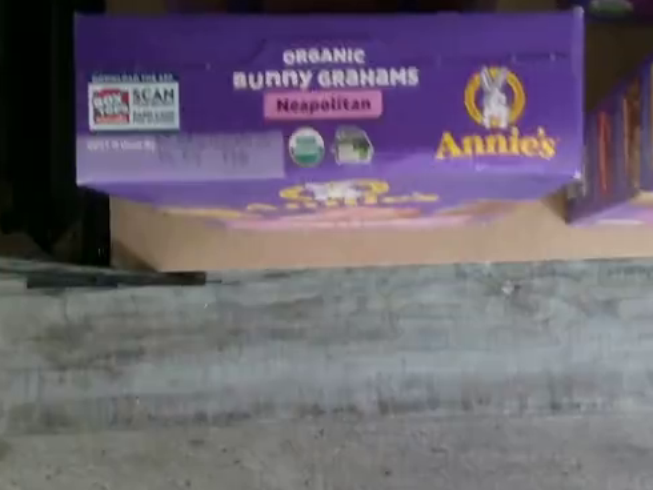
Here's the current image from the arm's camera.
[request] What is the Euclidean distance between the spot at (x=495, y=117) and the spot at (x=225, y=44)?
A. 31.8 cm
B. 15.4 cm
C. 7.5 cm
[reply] C
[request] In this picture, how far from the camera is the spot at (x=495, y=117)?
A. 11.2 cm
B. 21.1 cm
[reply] B
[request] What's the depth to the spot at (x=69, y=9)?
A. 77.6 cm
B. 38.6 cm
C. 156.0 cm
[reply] B
